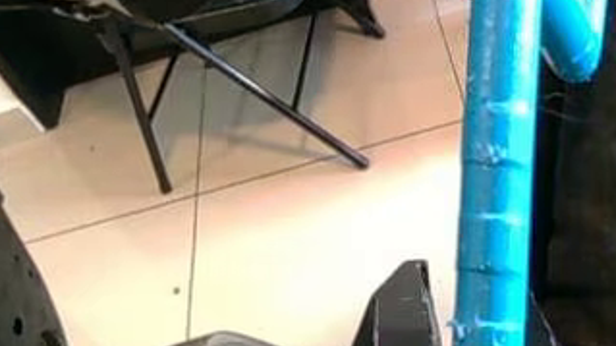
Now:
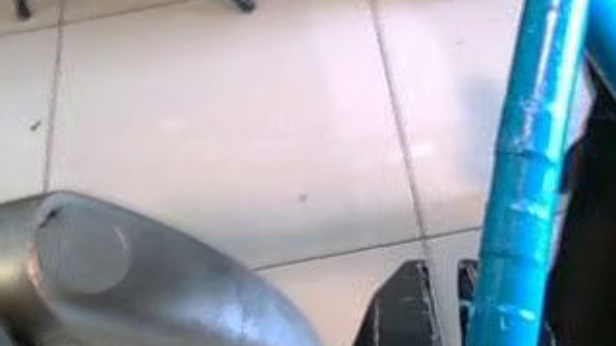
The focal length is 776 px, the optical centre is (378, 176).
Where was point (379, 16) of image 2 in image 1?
hidden
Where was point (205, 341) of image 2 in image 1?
out of view
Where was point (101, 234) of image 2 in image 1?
out of view
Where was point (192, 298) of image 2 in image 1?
out of view
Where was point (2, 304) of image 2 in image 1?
out of view
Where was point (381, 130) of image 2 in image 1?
hidden
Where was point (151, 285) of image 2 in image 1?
out of view
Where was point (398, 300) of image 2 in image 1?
on the gripper
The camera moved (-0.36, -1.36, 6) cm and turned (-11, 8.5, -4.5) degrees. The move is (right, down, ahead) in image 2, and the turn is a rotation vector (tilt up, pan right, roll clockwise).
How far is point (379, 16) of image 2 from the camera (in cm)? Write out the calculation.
Match in image 1: hidden, so can't triangulate
Depth ≈ 129.0 cm
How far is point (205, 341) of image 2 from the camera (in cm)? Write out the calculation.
Match in image 1: out of view, so can't triangulate
Depth ≈ 47.4 cm
